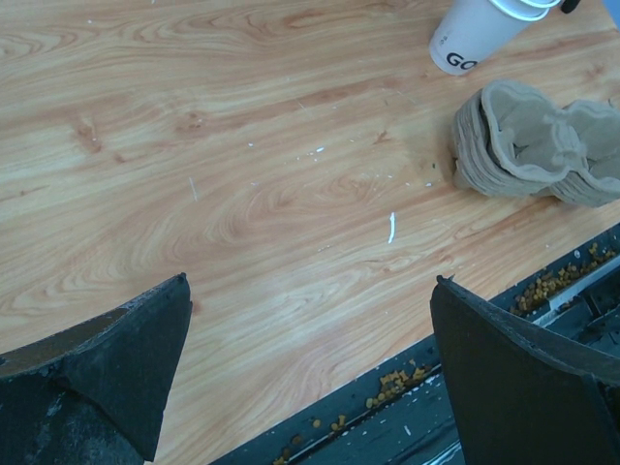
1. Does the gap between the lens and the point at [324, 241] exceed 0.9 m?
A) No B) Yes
A
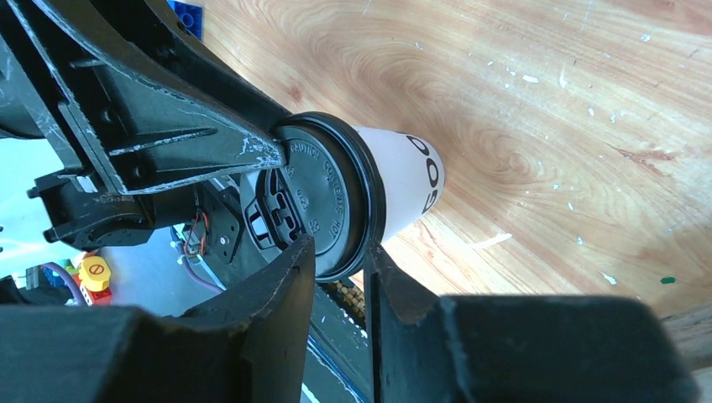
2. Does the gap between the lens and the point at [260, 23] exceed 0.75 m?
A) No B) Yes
A
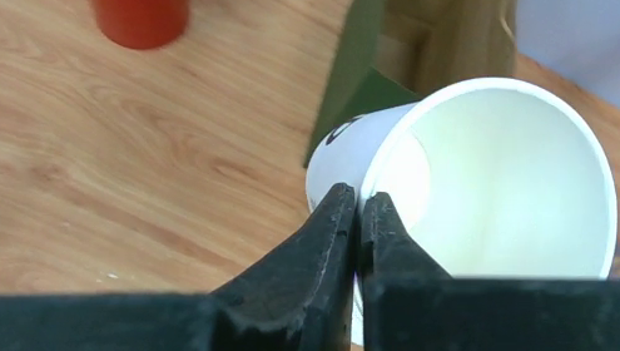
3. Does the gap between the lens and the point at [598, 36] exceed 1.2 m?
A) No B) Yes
A
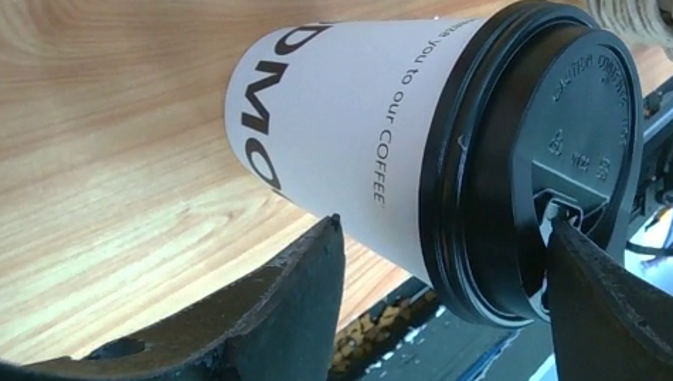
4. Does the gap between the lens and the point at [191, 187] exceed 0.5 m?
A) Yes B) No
B
